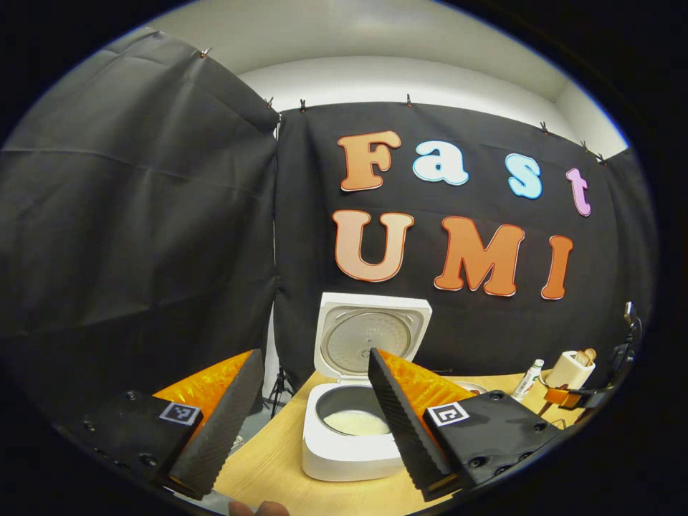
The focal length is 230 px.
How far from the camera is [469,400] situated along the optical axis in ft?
0.23

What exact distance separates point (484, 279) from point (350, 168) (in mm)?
712

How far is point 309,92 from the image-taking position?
2.754 ft

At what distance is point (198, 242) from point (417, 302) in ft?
1.93

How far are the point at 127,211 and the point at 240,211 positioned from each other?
1.403 feet

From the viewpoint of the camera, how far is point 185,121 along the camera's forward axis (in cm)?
41.4

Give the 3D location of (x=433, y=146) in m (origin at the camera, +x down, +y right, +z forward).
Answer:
(-0.501, 0.372, 0.773)

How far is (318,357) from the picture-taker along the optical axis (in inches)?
18.33

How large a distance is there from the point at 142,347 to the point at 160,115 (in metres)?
0.68

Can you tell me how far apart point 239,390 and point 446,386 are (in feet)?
0.36

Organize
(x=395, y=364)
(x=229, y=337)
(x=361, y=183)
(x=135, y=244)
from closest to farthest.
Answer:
(x=395, y=364) → (x=135, y=244) → (x=229, y=337) → (x=361, y=183)

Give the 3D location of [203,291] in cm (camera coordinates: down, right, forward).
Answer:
(11.4, -41.6, 58.5)

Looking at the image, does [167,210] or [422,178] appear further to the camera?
[422,178]

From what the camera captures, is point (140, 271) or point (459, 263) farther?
point (459, 263)

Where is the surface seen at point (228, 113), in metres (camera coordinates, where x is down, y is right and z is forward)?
(-0.569, -0.374, 0.563)

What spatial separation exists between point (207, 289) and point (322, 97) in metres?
1.06

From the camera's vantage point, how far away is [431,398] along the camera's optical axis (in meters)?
0.08

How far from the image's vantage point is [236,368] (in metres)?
0.11

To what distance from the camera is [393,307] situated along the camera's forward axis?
427 millimetres

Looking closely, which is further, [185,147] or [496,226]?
[496,226]

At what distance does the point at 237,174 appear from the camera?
2.249 feet

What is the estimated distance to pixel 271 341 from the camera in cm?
103.7

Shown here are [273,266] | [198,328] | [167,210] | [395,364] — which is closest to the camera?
[395,364]
